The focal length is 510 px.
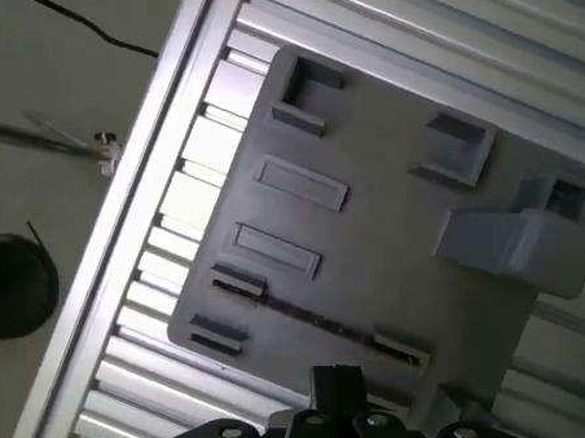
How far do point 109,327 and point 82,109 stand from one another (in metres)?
0.954

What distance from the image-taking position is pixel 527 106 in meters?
0.335

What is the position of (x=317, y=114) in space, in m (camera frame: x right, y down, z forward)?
(0.016, -0.067, 0.331)

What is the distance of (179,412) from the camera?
1.115 feet

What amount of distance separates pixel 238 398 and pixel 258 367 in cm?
2.8

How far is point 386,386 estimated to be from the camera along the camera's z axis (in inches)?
12.98

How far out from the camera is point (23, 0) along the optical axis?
1.163 m

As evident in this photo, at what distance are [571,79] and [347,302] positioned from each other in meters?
0.208

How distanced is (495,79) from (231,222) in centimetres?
19.6

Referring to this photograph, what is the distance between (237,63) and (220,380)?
21.1cm

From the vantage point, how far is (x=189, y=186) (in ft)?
1.110

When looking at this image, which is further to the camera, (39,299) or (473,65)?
(39,299)

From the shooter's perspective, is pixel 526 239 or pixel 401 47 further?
pixel 401 47

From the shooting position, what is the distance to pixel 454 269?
1.085 ft

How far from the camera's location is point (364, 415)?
0.402 feet

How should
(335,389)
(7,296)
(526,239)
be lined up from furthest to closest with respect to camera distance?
(7,296), (526,239), (335,389)

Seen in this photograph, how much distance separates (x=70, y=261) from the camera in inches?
46.15

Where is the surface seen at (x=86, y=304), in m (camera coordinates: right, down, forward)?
(-0.138, 0.057, 0.339)

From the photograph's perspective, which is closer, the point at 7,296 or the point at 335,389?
the point at 335,389

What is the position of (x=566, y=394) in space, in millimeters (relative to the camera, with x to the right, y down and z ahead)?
(183, 118, 337)

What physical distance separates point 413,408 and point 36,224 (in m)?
1.080

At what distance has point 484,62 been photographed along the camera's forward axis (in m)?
0.335

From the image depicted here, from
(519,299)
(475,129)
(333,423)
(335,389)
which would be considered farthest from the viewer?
(519,299)
